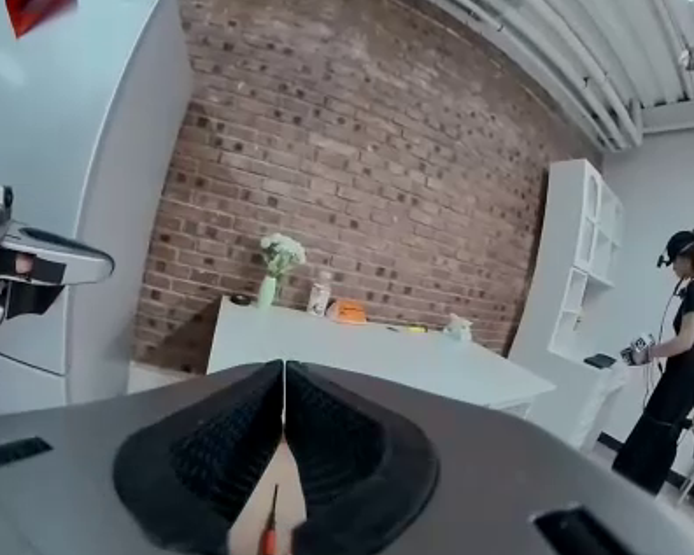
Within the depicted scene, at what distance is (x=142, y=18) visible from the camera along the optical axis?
0.225 m

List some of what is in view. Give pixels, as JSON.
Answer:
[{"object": "screwdriver", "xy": [265, 534]}]

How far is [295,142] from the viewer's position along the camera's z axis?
0.942 metres

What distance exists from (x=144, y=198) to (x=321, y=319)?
768mm

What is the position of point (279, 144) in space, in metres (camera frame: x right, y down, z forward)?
(-0.250, -0.518, 0.919)

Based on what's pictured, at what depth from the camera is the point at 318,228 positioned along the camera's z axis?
106.0 cm

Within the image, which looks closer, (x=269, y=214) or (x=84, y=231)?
(x=84, y=231)

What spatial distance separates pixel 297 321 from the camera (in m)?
0.943

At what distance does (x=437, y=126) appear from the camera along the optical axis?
3.907 ft

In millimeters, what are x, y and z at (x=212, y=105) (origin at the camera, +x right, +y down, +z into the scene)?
(-488, -648, 779)

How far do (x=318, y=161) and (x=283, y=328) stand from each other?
65.9 centimetres

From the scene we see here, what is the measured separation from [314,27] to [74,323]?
1363 millimetres

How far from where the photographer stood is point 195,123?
77.0 centimetres

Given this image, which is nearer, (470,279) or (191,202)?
(191,202)

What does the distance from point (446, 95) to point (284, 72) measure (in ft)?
2.776

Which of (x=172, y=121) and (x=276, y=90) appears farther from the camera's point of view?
(x=276, y=90)

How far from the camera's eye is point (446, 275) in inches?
54.68

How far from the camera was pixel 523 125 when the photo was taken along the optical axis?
1.462 metres
